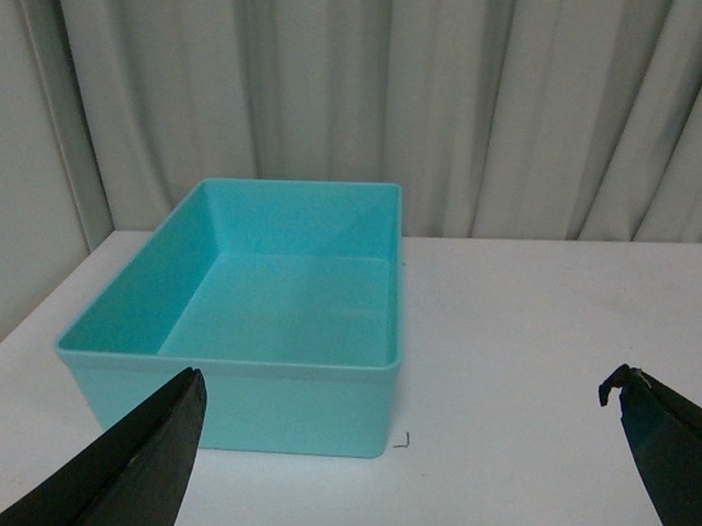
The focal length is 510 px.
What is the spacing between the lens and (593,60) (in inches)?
21.83

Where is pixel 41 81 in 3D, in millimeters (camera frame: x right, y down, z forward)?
(-339, -200, 561)

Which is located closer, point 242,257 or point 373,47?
point 373,47

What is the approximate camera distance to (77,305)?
565mm

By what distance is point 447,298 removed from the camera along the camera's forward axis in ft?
1.921

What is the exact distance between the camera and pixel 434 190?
646 mm

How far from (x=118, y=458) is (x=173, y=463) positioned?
15 millimetres

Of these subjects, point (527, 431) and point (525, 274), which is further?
point (525, 274)

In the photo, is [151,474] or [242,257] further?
[242,257]

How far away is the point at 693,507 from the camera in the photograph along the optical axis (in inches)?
3.15

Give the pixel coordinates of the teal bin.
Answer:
[242, 403]

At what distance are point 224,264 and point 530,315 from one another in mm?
368

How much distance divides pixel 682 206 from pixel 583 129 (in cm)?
17.4

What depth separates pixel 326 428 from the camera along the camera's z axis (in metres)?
0.372

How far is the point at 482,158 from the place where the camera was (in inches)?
24.76

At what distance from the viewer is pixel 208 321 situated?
1.738 feet

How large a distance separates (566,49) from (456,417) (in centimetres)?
41.2

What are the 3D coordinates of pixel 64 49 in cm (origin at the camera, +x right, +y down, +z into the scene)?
(-33.0, -24.7, 58.9)
